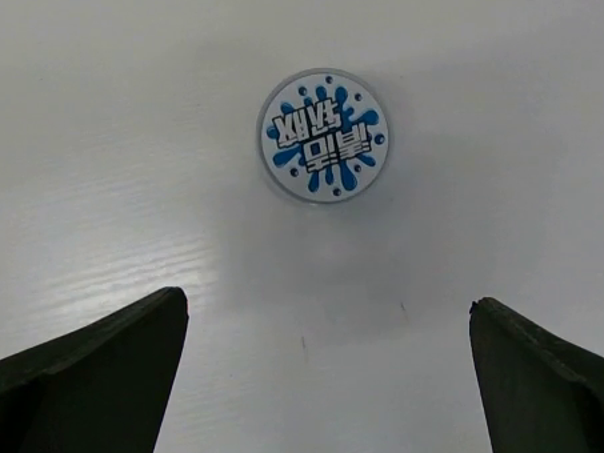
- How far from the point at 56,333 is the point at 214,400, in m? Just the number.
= 0.096
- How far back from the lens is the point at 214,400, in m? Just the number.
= 0.310
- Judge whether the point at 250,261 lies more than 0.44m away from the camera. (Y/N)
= N
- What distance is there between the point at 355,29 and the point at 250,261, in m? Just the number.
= 0.148
